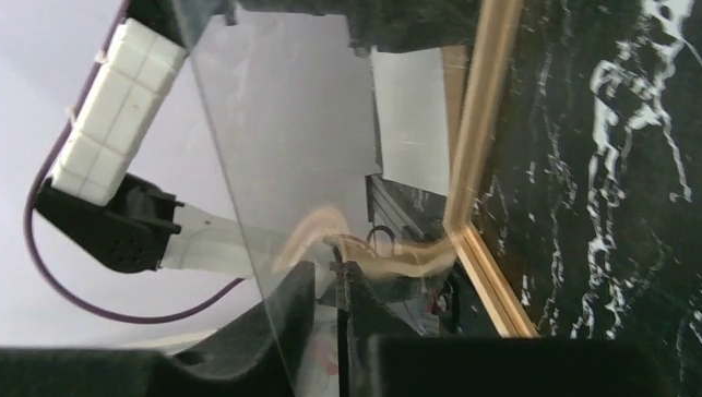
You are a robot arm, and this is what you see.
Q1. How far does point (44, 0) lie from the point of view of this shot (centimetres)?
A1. 73.1 cm

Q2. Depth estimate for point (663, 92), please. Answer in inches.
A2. 9.0 in

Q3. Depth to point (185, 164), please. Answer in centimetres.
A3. 85.3 cm

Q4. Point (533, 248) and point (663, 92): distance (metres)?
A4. 0.162 m

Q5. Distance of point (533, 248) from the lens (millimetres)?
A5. 364 mm

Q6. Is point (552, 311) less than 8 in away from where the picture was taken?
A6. No

